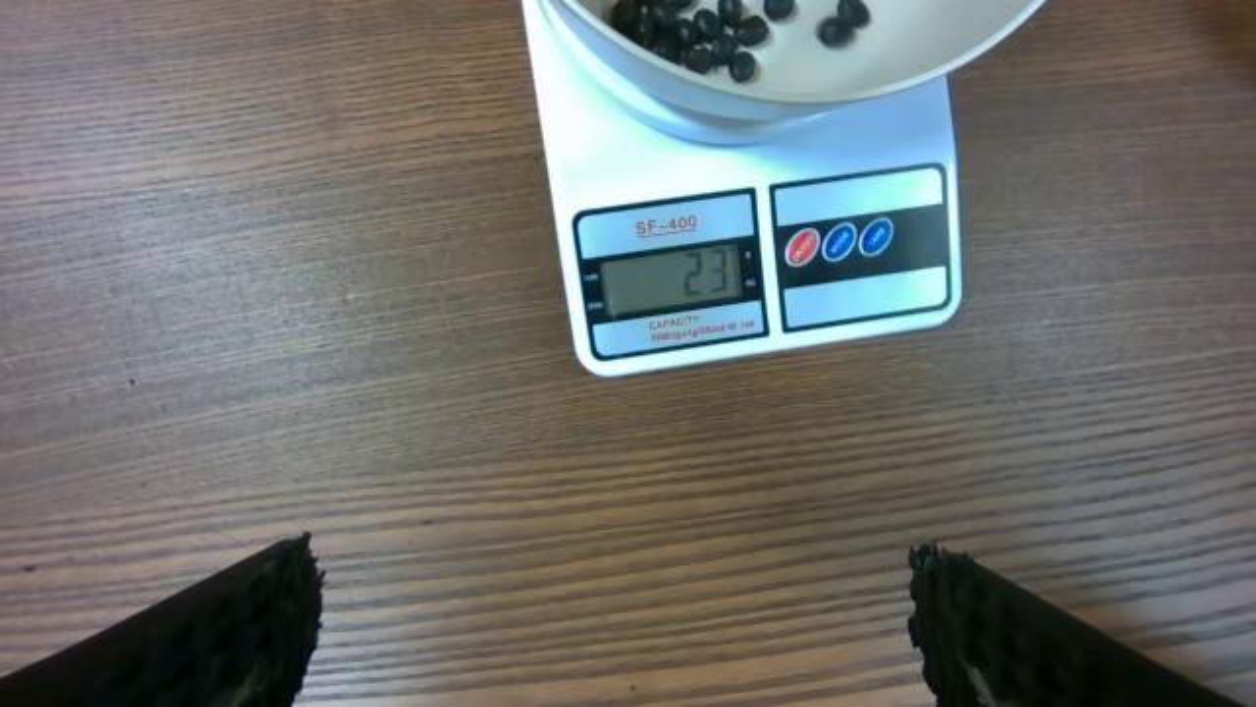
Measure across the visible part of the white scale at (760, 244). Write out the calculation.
Real size ≈ 15.0 cm
Edge pixels: (552, 191), (952, 131)
Size in pixels = sqrt((952 - 552)^2 + (191 - 131)^2) = 404 px
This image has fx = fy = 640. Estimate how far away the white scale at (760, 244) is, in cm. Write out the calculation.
Depth = focal length * real size / size in pixels = 640 * 15.0 / 404 = 23.8 cm
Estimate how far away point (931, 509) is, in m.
0.269
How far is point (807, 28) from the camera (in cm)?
21.7
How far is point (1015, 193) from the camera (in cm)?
26.2
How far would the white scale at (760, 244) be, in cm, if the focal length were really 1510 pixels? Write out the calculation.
Depth = focal length * real size / size in pixels = 1510 * 15.0 / 404 = 56.1 cm
